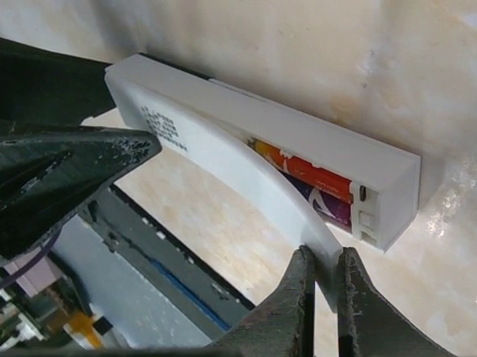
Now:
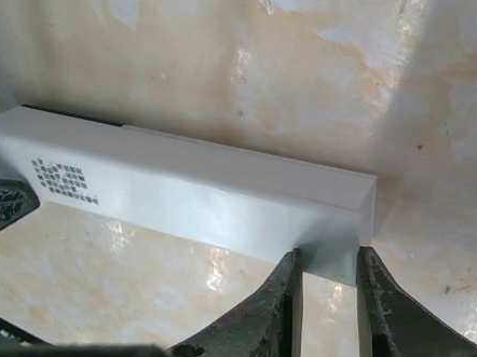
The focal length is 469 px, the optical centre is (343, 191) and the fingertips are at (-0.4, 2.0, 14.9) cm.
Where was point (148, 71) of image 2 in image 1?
[277, 28]
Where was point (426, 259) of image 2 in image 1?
out of view
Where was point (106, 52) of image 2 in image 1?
[239, 2]
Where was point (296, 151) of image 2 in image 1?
[414, 139]
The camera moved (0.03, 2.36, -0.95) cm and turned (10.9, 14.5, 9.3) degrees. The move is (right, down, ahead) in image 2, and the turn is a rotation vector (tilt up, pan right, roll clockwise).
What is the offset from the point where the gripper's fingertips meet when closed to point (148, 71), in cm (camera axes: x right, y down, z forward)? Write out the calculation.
Match in image 1: (277, 28)
Lens distortion: small
Corrected for the turn = (277, 28) rotated by (-10.9, -14.5, -9.3) degrees = (135, 137)
Disparity in y = 137 - 71 = 66 px
Pixels from centre = 137 - 191 = -54 px
Depth = (focal length * move down - pixels from centre * move ahead) / disparity = (469 * 2.36 - (-54) * (-0.95)) / 66 = (1106.84 - 51.3) / 66 = 1055.54 / 66 = 16.0 cm
Right of the camera = (x - centre x) * depth / focal length = (148 - 343) * 16.0 / 469 = -6.7 cm
Down from the camera = (y - centre y) * depth / focal length = (71 - 191) * 16.0 / 469 = -4.1 cm
Offset = (right, down, depth) - fingertips = (-6.7, -4.1, 16.0) - (-0.4, 2.0, 14.9) = (-6.3, -6.1, 1.1) cm
If I closed now, would that point be between the fingertips? no
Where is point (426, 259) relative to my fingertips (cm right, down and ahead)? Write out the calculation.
Match in image 1: out of view, so can't triangulate
Depth by eye ~ 16.3 cm
Right of the camera = (x - centre x) * depth / focal length = (426 - 343) * 16.3 / 469 = 2.9 cm
Down from the camera = (y - centre y) * depth / focal length = (259 - 191) * 16.3 / 469 = 2.4 cm
Offset = (right, down, depth) - fingertips = (2.9, 2.4, 16.3) - (-0.4, 2.0, 14.9) = (3.3, 0.4, 1.4) cm
If I closed now, would that point be between the fingertips? maybe
